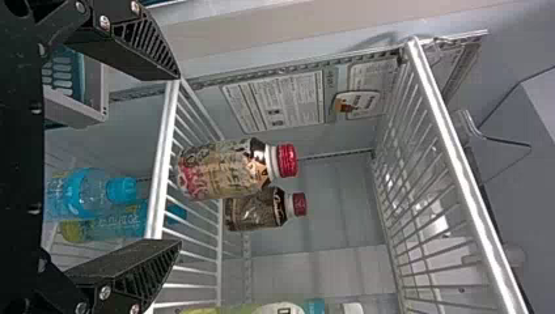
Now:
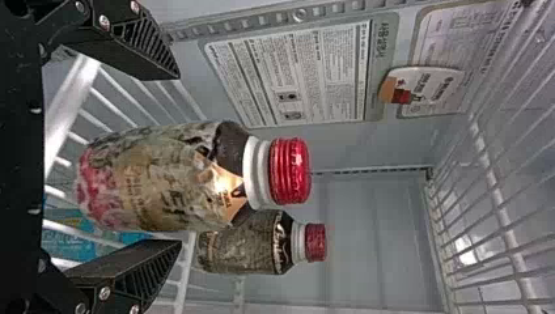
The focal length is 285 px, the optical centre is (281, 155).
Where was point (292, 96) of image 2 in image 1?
[277, 111]
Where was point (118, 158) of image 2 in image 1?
[202, 161]
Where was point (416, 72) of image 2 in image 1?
[352, 94]
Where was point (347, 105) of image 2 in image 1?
[313, 114]
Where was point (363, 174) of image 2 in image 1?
[329, 157]
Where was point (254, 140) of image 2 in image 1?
[268, 146]
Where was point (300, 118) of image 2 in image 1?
[282, 124]
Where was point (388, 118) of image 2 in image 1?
[340, 120]
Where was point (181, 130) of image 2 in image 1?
[231, 144]
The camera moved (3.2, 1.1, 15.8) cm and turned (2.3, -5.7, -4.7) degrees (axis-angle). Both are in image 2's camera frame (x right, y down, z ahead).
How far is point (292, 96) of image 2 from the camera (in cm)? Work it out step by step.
Same point in image 1: (277, 111)
Lens distortion: small
Without the rotation = (277, 111) rotated by (-2.3, 5.7, 4.7) degrees = (308, 123)
Disparity in y = 123 − 96 = 27 px
Pixels from centre = 123 − 155 = -32 px
Depth = (focal length × move down − pixels from centre × move ahead) / disparity = (285 × 1.1 − (-32) × 15.8) / 27 = (313.5 − (-505.6)) / 27 = 819.1 / 27 = 30.3 cm
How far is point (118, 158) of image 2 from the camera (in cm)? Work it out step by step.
Same point in image 1: (202, 161)
Lens distortion: small
Without the rotation = (202, 161) rotated by (-2.3, 5.7, 4.7) degrees = (231, 167)
Disparity in x = 231 − 118 = 113 px
Pixels from centre = 231 − 281 = -50 px
Depth = (focal length × move right − pixels from centre × move ahead) / disparity = (285 × 3.2 − (-50) × 15.8) / 113 = (912 − (-790)) / 113 = 1702 / 113 = 15.1 cm
